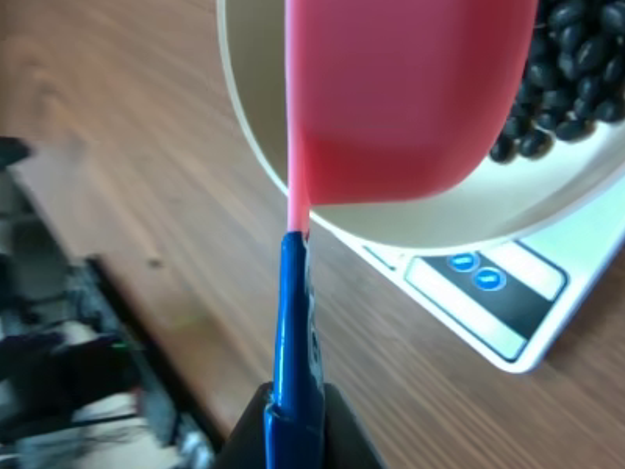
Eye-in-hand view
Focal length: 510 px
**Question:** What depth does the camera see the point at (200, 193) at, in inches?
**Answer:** It's roughly 16.7 inches from the lens.

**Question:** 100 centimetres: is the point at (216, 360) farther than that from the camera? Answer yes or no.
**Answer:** no

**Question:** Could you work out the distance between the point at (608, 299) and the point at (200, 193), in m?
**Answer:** Roughly 0.308 metres.

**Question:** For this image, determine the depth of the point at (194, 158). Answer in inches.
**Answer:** I'd say 16.5 inches.

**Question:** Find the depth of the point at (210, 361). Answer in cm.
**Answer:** Its depth is about 46.1 centimetres.

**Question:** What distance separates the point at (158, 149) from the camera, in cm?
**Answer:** The depth is 46.1 centimetres.

